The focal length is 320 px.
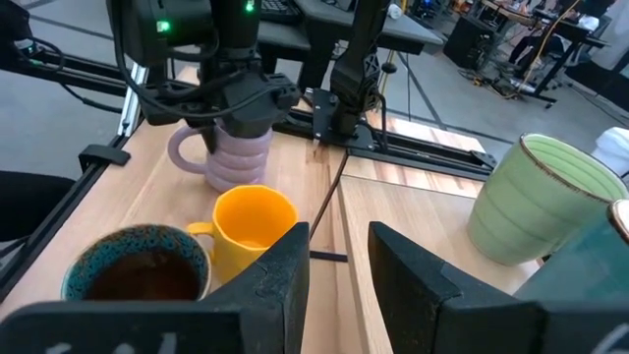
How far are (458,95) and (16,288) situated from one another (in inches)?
152.23

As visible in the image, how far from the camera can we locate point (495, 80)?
398.8 centimetres

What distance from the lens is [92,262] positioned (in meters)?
0.246

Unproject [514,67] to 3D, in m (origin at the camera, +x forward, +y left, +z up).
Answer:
(3.998, -2.558, 1.411)

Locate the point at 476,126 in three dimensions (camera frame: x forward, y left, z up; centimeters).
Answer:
(299.6, -154.7, 49.7)

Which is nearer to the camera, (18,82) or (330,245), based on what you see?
(330,245)

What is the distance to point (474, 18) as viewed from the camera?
4217 millimetres

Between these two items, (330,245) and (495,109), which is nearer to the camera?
(330,245)

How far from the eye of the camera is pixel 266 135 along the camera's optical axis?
430mm

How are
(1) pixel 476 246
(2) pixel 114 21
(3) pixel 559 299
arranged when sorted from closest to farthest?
(3) pixel 559 299 → (2) pixel 114 21 → (1) pixel 476 246

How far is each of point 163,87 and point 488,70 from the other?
4.745 meters

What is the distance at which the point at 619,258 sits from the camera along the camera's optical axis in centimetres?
17.6

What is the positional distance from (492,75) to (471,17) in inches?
34.16

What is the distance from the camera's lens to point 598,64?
14.176ft

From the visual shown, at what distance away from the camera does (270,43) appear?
32.33 inches

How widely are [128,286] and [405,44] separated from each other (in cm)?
97.0

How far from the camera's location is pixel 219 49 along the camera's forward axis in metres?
0.310

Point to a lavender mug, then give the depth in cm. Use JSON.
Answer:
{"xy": [228, 152], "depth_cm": 41.6}
